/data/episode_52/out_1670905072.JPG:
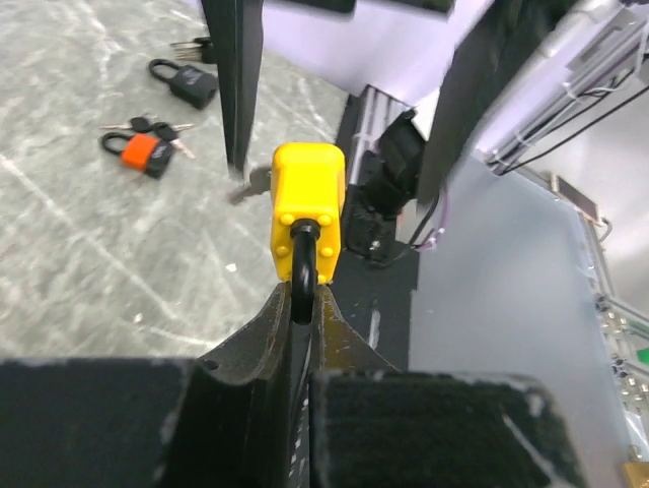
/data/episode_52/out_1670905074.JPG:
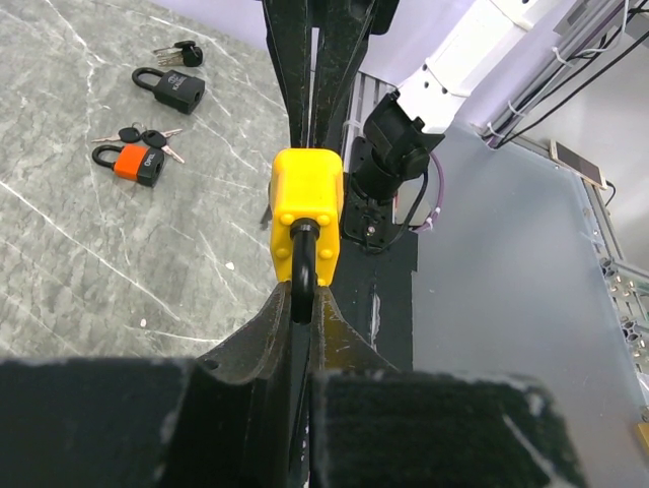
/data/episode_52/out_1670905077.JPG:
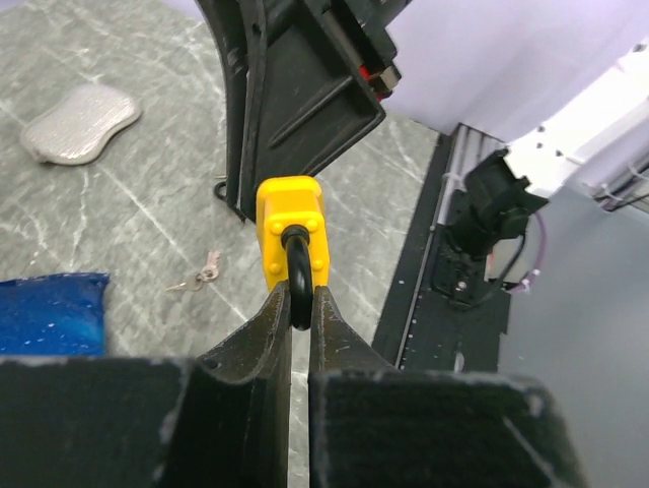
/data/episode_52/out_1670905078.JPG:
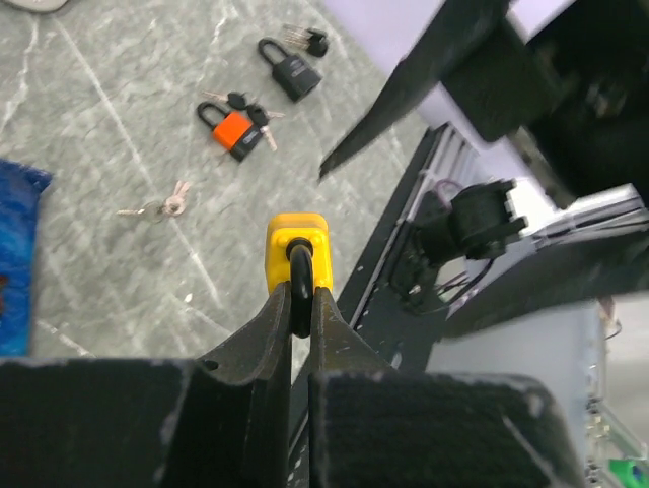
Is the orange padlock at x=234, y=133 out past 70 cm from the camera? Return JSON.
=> {"value": false}
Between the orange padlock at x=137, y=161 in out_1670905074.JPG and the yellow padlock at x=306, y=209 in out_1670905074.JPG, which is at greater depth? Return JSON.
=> {"value": "orange padlock"}
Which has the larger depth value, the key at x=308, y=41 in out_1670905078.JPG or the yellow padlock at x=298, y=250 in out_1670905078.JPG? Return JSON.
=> {"value": "key"}
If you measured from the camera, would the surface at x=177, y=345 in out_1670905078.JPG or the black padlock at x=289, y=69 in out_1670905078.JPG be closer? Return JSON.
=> {"value": "surface at x=177, y=345 in out_1670905078.JPG"}
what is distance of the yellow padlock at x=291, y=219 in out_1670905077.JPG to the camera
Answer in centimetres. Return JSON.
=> {"value_cm": 15.3}
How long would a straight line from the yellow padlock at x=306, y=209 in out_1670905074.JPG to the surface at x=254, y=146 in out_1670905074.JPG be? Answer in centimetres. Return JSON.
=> {"value_cm": 44.2}
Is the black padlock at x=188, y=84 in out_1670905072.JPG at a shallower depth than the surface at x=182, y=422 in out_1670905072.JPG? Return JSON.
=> {"value": false}
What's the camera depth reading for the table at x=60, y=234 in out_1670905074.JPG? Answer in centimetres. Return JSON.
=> {"value_cm": 39.0}
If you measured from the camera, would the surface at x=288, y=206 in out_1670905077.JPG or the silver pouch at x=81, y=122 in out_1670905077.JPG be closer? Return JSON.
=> {"value": "surface at x=288, y=206 in out_1670905077.JPG"}
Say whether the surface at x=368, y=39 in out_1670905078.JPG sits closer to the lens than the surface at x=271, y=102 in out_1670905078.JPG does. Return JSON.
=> {"value": false}
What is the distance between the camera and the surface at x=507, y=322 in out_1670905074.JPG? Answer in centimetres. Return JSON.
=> {"value_cm": 54.3}
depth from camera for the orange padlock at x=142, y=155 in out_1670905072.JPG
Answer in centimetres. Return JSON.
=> {"value_cm": 42.8}
